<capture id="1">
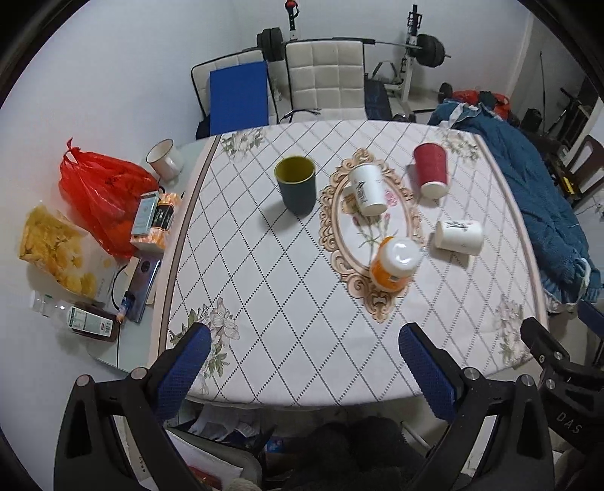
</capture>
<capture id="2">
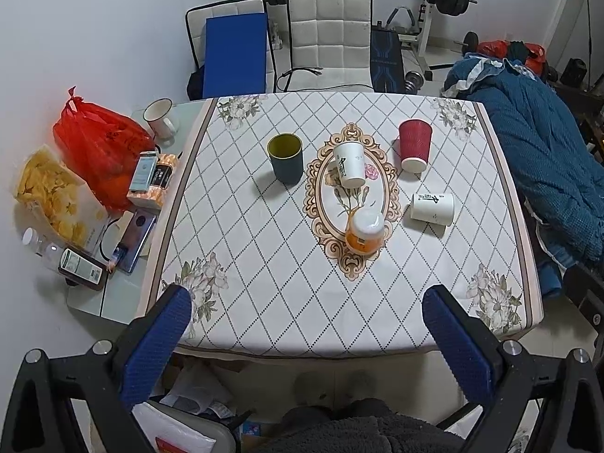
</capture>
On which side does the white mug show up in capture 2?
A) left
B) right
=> B
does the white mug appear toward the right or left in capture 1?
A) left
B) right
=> A
